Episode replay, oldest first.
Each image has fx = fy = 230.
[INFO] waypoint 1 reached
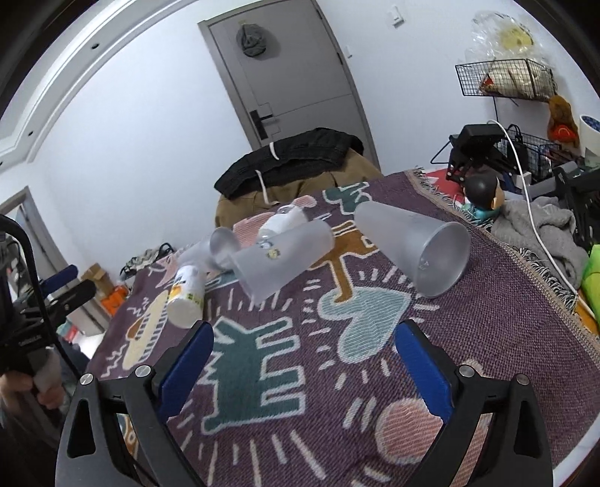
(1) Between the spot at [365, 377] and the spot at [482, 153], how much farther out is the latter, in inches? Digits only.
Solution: 5.4
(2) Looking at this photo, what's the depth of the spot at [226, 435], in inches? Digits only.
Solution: 6.9
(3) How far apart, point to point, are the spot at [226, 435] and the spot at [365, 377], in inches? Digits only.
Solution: 6.1
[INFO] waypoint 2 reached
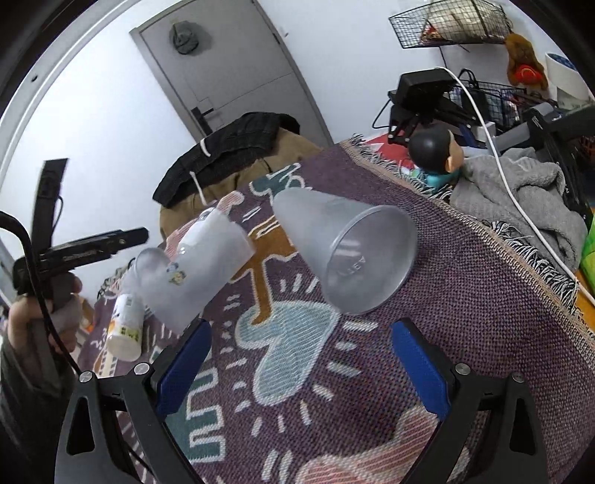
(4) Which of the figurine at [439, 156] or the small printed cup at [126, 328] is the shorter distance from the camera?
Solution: figurine
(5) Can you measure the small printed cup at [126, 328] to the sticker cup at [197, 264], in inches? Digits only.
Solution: 6.8
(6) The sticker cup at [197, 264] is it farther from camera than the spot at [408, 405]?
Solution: yes
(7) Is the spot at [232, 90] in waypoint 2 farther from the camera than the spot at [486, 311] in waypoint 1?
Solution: yes
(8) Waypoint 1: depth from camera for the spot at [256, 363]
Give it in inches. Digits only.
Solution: 9.6
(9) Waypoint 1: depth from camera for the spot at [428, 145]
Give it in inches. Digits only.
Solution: 35.5
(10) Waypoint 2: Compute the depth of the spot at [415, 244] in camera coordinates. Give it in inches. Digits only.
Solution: 6.6
